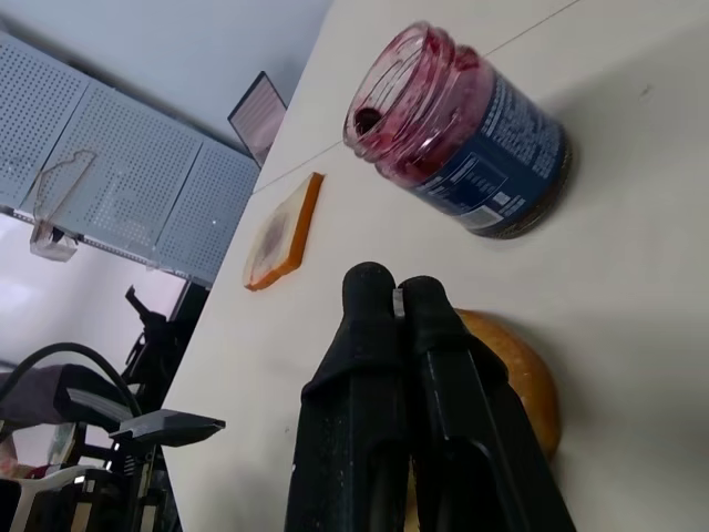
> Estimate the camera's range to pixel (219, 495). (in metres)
Maybe 0.334 m.
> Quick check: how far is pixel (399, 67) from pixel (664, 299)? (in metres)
Looks like 0.122 m.
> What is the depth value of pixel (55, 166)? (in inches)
Roughly 51.9 in from the viewpoint.
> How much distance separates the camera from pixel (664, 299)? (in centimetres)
Roughly 12.5 cm from the viewpoint.
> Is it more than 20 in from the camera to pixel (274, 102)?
Yes
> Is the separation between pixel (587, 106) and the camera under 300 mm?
Yes
